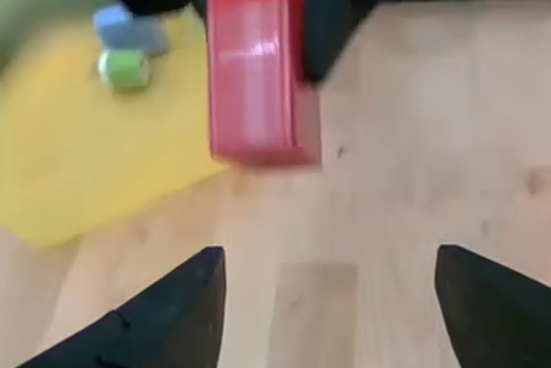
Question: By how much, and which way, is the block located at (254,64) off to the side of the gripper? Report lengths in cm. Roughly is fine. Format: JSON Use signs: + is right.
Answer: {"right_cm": -2}

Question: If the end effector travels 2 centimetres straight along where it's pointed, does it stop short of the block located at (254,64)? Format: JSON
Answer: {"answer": true}

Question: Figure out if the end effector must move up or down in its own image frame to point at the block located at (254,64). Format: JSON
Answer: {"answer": "up"}

